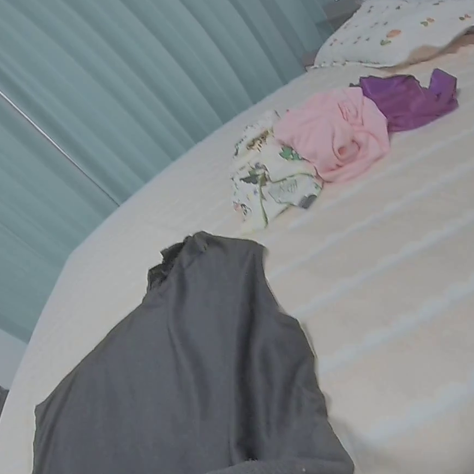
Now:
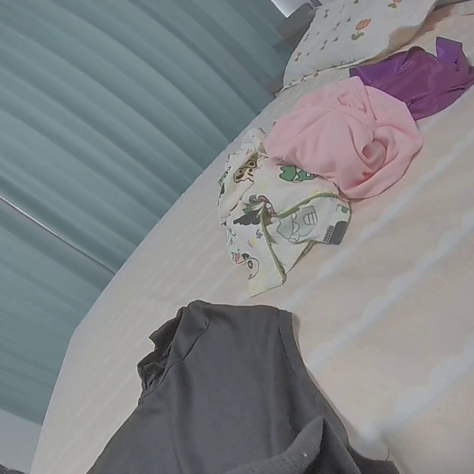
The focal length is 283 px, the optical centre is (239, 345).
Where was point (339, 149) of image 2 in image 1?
[321, 145]
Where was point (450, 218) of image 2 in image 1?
[378, 205]
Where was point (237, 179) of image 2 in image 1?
[249, 147]
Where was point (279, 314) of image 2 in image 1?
[257, 246]
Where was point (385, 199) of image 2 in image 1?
[346, 185]
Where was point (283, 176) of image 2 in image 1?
[281, 154]
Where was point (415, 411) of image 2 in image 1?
[319, 302]
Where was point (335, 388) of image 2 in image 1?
[279, 289]
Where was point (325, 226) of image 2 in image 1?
[300, 195]
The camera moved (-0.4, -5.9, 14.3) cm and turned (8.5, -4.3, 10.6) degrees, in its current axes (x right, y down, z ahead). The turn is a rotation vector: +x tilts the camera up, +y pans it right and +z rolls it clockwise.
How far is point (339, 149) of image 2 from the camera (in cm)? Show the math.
Match in image 1: (321, 145)
Lens distortion: too large to triangulate
Estimated depth: about 24.6 cm
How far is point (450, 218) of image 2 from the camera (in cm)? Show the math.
Match in image 1: (378, 205)
Lens distortion: too large to triangulate
Estimated depth: about 19.0 cm
